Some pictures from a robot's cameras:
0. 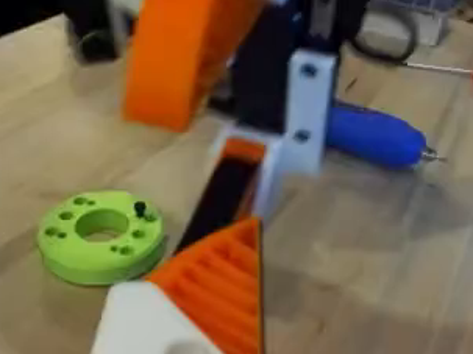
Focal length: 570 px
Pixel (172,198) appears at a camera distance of 0.478 meters.
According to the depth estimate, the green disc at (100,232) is 0.433 meters from the camera.
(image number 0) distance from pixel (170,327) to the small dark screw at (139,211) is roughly 0.284 meters
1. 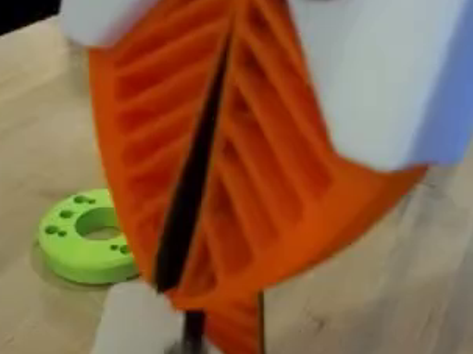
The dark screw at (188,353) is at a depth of 0.108 meters.
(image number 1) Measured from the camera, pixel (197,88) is 0.137 meters away.
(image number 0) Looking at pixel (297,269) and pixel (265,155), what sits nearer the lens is pixel (265,155).
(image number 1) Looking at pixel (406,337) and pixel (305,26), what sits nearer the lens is pixel (305,26).
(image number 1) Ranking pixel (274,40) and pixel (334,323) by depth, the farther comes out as pixel (334,323).
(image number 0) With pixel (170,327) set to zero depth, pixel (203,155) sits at 0.398 meters.
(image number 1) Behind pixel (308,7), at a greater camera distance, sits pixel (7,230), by 0.326 meters.
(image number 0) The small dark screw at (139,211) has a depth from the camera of 0.418 meters.
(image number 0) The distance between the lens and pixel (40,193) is 0.472 meters.
